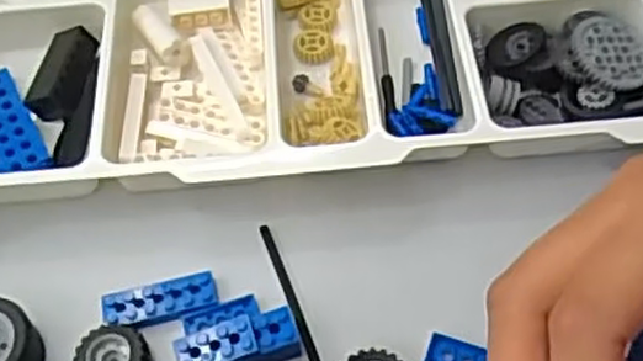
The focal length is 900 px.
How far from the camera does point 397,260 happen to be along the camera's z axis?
1.308 feet

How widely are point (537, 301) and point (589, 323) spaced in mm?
18

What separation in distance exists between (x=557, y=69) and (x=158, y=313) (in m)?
0.22

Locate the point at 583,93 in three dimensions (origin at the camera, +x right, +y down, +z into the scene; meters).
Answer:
(0.125, -0.042, 0.426)

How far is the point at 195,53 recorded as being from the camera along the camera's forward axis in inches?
17.75

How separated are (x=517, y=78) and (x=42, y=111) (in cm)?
23.4

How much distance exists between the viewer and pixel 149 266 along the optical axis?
404mm

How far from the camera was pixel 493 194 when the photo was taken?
0.41m

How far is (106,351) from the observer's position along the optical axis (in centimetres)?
36.7

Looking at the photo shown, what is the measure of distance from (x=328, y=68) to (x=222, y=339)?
0.502 ft

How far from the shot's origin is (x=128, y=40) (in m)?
0.48

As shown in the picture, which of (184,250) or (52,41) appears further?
(52,41)

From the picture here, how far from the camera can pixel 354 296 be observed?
1.283 feet

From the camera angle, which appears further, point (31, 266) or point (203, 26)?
point (203, 26)

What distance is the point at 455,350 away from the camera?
36.8cm

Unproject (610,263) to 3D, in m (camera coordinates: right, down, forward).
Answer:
(0.067, 0.019, 0.211)

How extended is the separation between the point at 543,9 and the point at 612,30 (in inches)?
1.36

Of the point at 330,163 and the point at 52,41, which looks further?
the point at 52,41

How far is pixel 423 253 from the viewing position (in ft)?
1.31

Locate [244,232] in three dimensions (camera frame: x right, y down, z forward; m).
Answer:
(-0.035, 0.023, 0.409)
